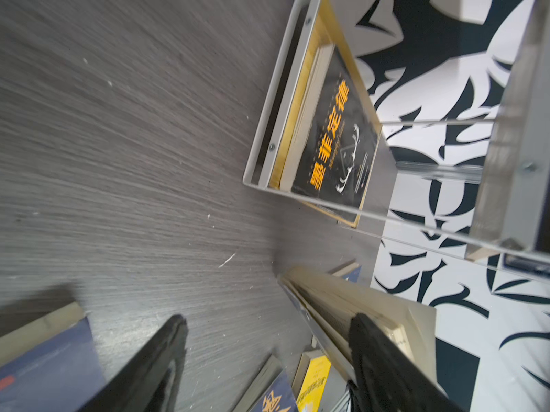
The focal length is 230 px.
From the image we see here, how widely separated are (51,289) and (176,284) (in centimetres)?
8.6

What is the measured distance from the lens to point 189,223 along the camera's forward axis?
0.205m

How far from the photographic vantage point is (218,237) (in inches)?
9.23

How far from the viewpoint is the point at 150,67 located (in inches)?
6.12

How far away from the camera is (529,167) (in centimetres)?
11.9

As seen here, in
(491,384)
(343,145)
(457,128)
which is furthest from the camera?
(491,384)

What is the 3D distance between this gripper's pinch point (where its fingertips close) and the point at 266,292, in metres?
0.233

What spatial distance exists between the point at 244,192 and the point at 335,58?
160 millimetres

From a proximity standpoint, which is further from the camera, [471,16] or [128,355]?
[471,16]

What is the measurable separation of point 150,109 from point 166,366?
15.2 cm

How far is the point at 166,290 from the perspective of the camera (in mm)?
200

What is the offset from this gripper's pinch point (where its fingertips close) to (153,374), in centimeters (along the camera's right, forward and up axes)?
(-3.3, -2.5, -0.1)

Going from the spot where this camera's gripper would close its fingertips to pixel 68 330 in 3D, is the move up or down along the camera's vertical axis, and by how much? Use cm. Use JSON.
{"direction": "down", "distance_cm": 2.1}

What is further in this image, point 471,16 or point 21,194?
point 471,16

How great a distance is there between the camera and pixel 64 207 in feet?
0.443

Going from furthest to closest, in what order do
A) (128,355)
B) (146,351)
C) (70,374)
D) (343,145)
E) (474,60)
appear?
(474,60) > (343,145) > (128,355) > (70,374) > (146,351)

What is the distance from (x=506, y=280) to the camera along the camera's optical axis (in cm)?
66.6

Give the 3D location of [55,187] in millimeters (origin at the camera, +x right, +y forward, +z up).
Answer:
(-129, 130, 10)

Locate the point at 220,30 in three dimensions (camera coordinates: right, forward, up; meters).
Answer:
(-0.047, 0.192, 0.142)

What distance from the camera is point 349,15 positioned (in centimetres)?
35.1

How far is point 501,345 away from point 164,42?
37.52 inches

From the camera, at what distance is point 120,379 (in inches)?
2.42

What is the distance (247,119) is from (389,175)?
25.05 inches

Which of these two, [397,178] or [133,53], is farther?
[397,178]

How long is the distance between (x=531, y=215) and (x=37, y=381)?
0.271 metres

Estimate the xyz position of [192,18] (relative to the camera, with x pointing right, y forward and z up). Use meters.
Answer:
(-0.064, 0.171, 0.136)

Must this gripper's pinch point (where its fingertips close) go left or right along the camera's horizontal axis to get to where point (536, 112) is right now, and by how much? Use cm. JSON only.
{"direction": "right", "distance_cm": 13.7}
